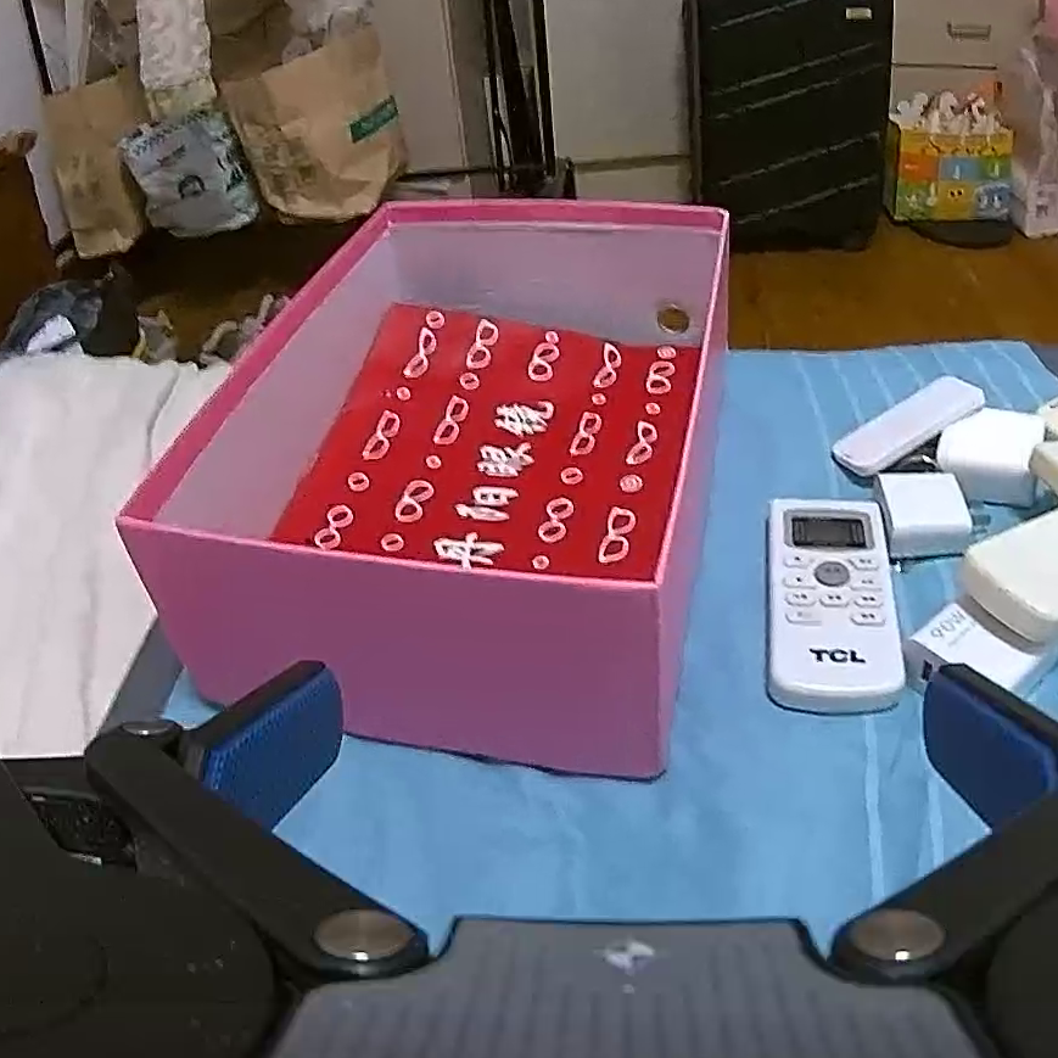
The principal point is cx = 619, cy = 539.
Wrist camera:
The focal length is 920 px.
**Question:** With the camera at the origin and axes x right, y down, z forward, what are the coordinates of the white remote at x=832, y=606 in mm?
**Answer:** 87, 61, 376

